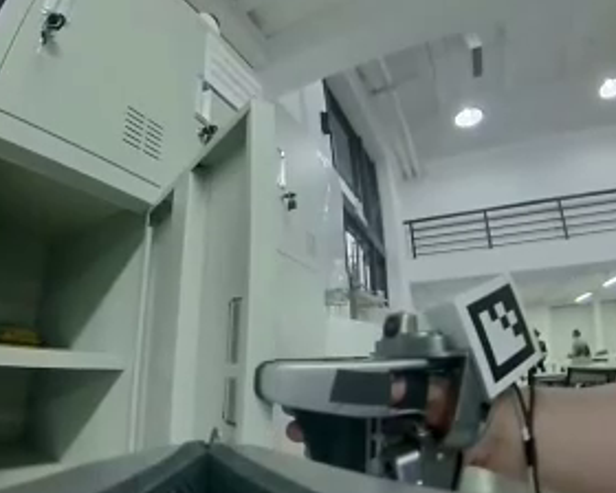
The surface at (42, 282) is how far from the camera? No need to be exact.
Approximately 56 cm.
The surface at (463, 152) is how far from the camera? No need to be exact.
Approximately 711 cm.
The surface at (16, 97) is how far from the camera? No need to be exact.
Approximately 25 cm.
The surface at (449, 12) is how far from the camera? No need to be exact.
Approximately 146 cm.
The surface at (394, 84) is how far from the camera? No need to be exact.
Approximately 553 cm.
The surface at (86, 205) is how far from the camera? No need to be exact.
Approximately 41 cm.
